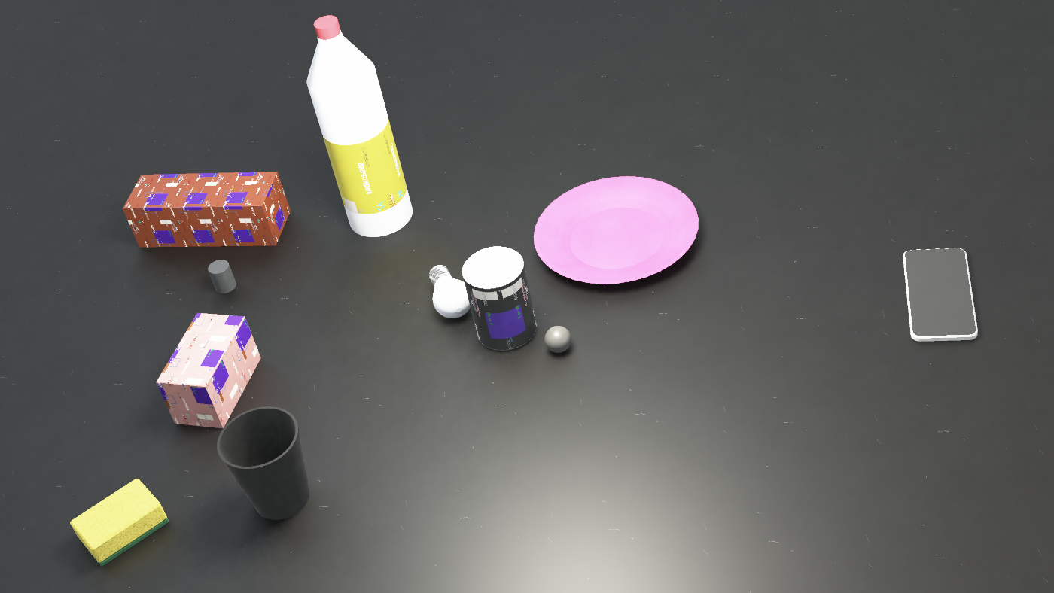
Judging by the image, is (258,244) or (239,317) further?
(258,244)

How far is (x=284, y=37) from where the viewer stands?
95.89 inches

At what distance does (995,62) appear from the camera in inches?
82.19

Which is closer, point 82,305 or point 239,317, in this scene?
point 239,317

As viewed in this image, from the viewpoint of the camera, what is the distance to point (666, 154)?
80.71 inches

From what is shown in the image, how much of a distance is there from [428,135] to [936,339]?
814mm

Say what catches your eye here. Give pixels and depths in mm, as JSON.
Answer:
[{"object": "cup", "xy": [260, 445], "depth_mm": 1684}, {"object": "bottle", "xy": [357, 134], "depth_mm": 1903}]

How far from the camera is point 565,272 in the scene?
1875mm

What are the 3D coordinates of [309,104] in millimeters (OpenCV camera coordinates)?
(-331, -291, 2278)

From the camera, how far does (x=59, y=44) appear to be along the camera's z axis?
253.4 centimetres

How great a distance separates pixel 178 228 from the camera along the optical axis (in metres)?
2.042

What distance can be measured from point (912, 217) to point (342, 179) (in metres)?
0.731

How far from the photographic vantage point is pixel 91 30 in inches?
100.43

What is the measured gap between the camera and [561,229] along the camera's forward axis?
1952 mm

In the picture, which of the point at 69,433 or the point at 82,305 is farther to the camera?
the point at 82,305

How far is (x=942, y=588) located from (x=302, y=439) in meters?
0.740

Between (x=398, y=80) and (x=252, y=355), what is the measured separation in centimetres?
61.4

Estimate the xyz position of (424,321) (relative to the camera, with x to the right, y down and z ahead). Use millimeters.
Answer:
(-129, 32, 1876)
